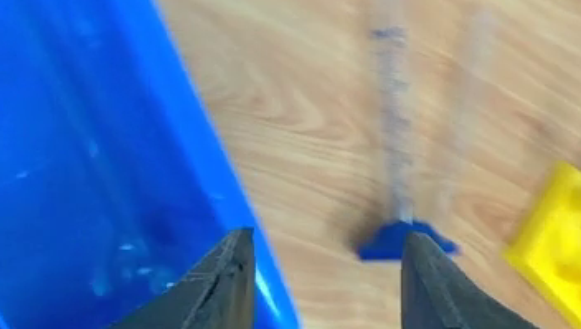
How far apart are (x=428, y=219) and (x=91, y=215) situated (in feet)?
0.628

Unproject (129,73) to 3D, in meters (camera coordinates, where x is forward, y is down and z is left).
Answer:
(0.271, -0.034, 0.060)

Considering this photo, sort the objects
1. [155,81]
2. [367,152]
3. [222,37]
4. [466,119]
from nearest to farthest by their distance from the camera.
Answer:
[155,81], [222,37], [367,152], [466,119]

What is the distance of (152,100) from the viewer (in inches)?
10.33

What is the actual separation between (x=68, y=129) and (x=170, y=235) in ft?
0.215

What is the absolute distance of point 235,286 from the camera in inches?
4.42

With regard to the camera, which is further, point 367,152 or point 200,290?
point 367,152

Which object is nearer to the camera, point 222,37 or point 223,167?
point 223,167

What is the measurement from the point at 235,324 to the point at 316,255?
0.272 metres

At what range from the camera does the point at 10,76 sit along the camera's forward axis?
1.010 feet

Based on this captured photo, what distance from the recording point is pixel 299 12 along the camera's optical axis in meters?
0.369

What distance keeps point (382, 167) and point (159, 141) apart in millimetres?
155

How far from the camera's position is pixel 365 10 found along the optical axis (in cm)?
38.8

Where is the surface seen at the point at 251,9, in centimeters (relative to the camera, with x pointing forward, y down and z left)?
(35.8, -7.7, 1.9)

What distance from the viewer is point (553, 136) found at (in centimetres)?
45.9

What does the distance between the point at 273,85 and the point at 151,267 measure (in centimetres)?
10.8

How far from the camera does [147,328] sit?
9.3 centimetres

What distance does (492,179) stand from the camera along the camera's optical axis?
0.436 m

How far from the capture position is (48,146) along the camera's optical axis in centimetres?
31.6

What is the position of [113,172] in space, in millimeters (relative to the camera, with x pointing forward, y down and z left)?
(329, 4, 80)

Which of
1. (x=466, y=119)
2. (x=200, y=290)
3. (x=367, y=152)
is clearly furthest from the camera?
(x=466, y=119)

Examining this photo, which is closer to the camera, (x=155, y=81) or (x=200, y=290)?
(x=200, y=290)
